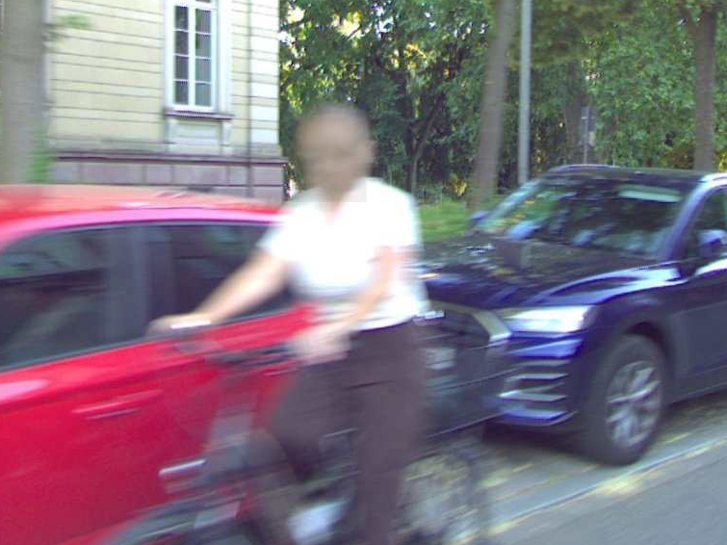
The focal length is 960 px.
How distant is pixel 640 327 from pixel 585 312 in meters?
0.87

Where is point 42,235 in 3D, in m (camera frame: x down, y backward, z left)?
(-0.12, -3.15, 1.09)

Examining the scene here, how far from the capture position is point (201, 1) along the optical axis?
23.1 m

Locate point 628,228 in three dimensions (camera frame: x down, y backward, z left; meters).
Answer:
(-0.35, -7.77, -2.03)

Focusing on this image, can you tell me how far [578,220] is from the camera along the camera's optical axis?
805cm

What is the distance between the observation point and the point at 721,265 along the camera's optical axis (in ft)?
21.1

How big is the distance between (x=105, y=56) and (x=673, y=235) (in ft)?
56.2

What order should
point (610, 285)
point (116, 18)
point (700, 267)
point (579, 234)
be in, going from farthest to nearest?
1. point (116, 18)
2. point (579, 234)
3. point (700, 267)
4. point (610, 285)

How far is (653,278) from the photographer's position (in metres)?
5.82

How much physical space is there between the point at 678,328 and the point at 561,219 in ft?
6.74

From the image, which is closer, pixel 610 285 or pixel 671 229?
pixel 610 285

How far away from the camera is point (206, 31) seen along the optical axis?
2385 cm

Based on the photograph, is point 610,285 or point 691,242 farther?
point 691,242

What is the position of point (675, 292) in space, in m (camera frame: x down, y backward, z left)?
(0.09, -5.87, -1.79)

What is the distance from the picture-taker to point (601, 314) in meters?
5.53

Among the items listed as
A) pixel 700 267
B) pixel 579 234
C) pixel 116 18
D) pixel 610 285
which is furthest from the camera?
pixel 116 18

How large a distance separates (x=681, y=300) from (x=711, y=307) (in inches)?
18.4

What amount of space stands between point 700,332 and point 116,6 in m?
17.8

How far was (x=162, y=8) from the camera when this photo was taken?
72.1 ft

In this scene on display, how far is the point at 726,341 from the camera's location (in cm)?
652

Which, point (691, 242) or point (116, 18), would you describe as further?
point (116, 18)

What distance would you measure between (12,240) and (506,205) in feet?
15.7

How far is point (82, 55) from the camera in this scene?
20425 millimetres
